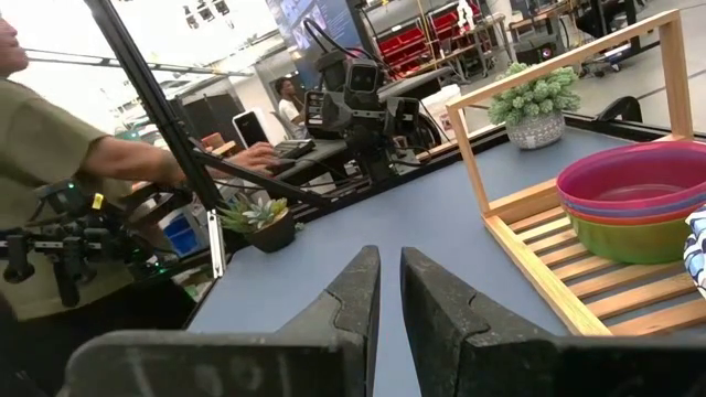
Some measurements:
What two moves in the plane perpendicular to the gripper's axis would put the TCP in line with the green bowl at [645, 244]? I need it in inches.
Right 8.5in and down 2.9in
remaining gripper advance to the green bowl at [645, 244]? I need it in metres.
0.151m
